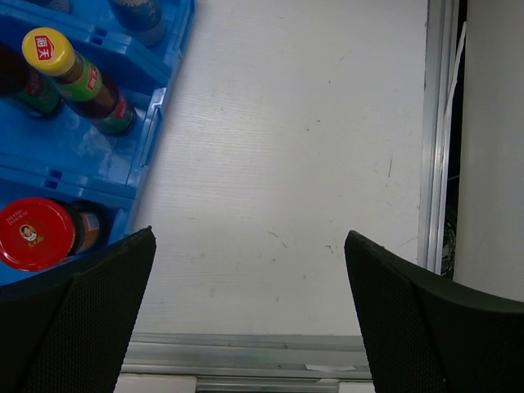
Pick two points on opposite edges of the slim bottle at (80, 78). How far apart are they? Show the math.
True span ≈ 4.0 cm
Opposite edges: (62, 96), (94, 65)
Span in the image = √((94 − 62)² + (96 − 65)²) = 45 px
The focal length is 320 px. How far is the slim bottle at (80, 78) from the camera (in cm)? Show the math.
Distance from the camera = focal length × true span ÷ span in the image = 320 × 4.0 ÷ 45 = 28.4 cm
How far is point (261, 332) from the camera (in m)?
0.452
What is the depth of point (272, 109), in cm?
46.7
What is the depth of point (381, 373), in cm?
10.4
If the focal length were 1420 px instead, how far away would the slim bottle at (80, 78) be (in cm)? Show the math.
Distance from the camera = focal length × true span ÷ span in the image = 1420 × 4.0 ÷ 45 = 126.2 cm
